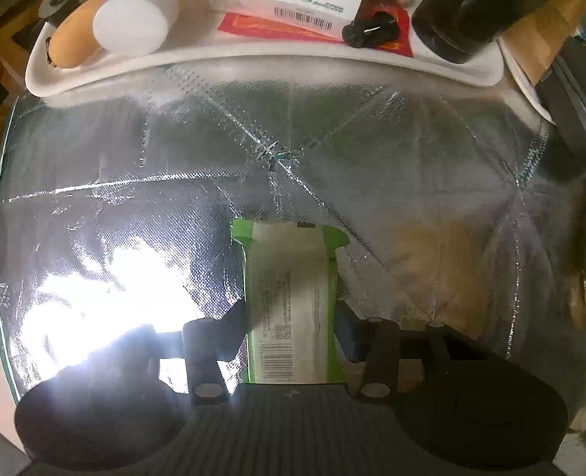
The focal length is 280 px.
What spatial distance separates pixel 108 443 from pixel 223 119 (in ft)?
0.498

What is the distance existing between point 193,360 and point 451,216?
0.534 feet

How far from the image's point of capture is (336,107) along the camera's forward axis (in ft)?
0.491

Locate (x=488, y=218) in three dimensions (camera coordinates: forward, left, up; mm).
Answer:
(162, -136, 14)

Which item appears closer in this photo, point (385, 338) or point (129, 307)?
point (385, 338)

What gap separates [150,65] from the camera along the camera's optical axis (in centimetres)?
13.7

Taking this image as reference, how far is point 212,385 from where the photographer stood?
2.42 inches

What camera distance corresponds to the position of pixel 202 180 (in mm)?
143

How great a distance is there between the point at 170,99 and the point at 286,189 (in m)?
0.088

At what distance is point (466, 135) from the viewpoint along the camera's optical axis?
0.159 m

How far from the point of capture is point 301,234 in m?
0.123

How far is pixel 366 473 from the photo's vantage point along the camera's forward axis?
0.035 meters

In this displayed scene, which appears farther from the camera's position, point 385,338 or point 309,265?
point 309,265

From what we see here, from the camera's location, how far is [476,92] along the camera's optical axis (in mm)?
159

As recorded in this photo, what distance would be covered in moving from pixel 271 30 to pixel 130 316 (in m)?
0.194

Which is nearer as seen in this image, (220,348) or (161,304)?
(220,348)

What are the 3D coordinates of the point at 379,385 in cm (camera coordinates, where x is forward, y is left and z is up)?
(6.1, -2.2, -3.7)

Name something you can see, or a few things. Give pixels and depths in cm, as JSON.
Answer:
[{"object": "white round cap", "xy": [132, 25], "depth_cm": 11.5}, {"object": "white tray", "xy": [223, 47], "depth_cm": 14.2}, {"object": "red packet", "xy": [278, 27], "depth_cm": 14.4}, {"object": "green wet-wipe pack", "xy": [289, 285], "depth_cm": 12.2}]
